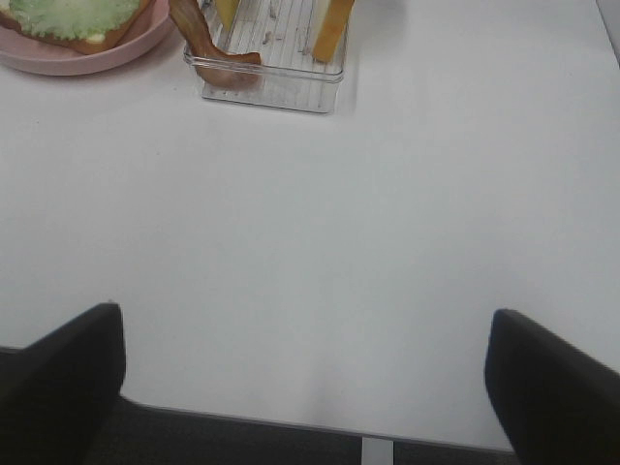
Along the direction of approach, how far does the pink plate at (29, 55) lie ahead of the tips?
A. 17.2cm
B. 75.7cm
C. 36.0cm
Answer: C
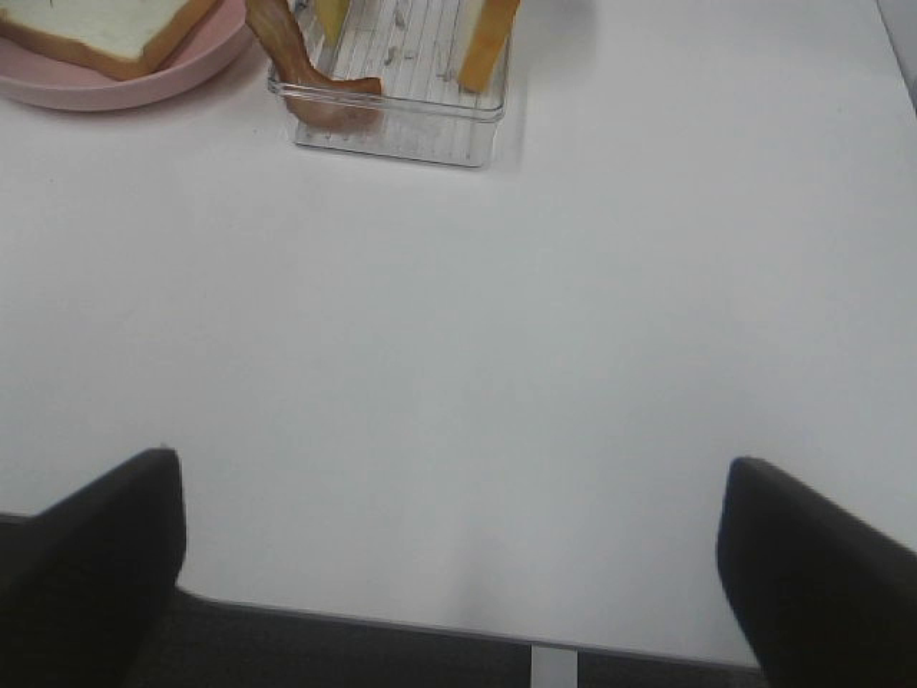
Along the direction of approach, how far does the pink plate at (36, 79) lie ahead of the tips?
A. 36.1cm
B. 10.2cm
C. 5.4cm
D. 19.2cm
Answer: A
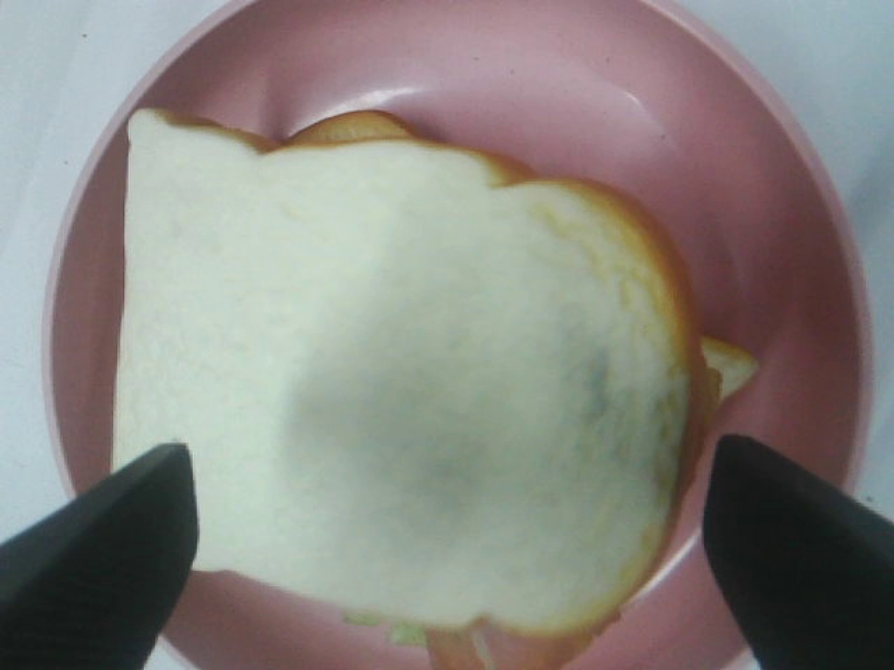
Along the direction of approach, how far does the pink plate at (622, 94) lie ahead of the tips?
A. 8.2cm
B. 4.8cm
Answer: A
